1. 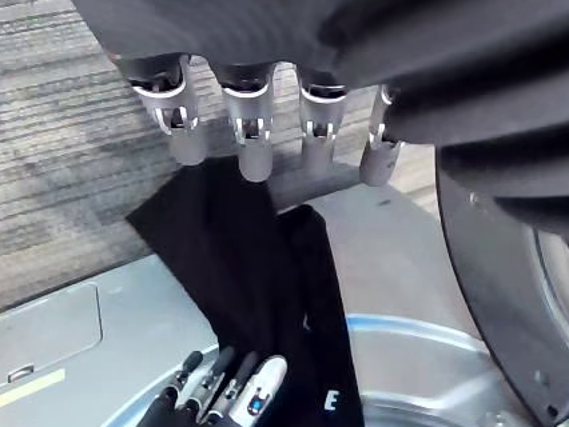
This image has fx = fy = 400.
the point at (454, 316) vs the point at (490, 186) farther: The point at (454, 316)
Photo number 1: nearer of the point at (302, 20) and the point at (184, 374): The point at (302, 20)
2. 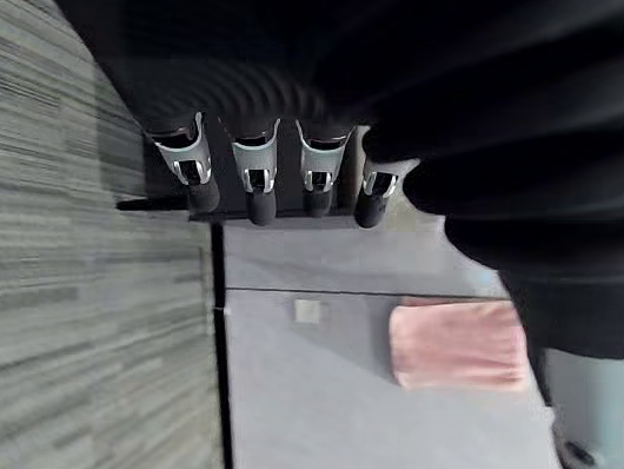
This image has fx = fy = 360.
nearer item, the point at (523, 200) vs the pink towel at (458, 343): The point at (523, 200)
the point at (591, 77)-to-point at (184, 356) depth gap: 114.5cm
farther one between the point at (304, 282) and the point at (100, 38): The point at (304, 282)
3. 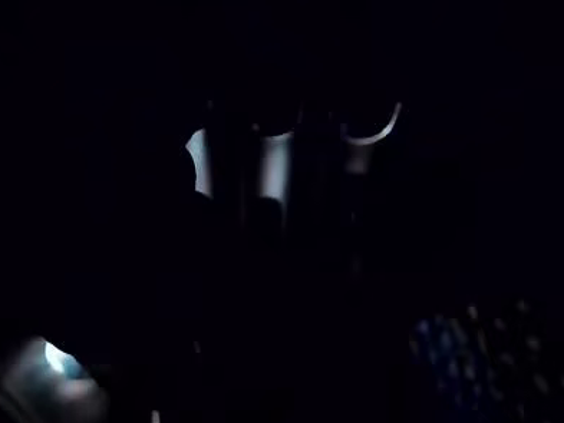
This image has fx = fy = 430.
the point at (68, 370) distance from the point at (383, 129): 6.4cm
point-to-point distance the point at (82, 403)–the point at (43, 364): 0.8cm
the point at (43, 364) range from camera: 5.7cm
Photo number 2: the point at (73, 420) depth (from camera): 82.8cm
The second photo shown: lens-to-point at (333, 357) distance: 115.2cm
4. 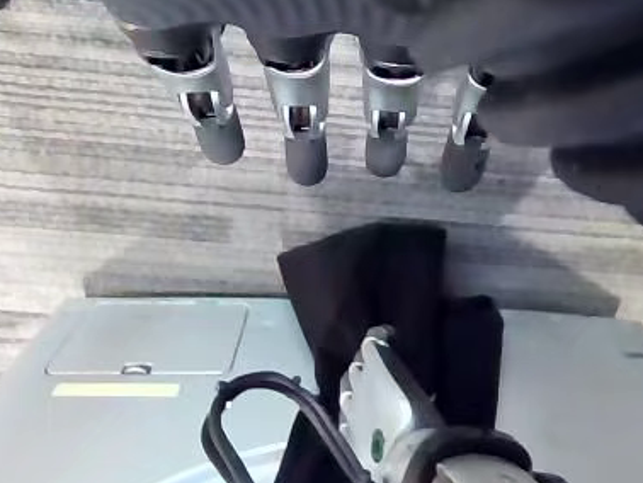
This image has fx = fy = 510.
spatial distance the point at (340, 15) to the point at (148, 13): 3.2cm
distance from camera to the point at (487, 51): 5.8cm
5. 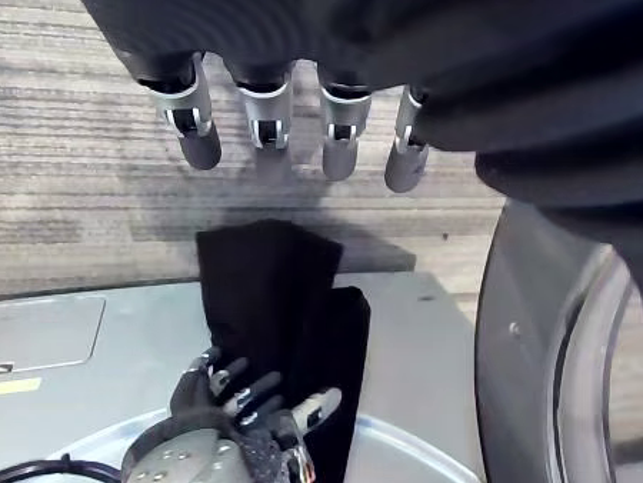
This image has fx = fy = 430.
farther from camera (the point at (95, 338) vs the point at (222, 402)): The point at (95, 338)
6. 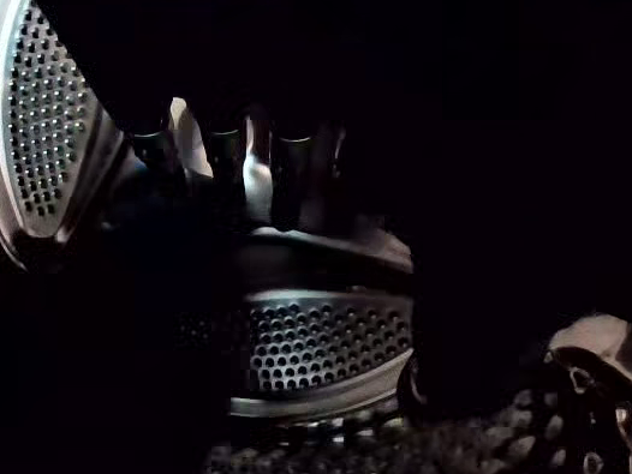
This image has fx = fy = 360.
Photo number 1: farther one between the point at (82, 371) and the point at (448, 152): The point at (82, 371)
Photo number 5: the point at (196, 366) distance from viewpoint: 34.7cm
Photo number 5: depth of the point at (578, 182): 6.0cm
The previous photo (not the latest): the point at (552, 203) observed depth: 6.8cm
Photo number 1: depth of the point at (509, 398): 28.0cm
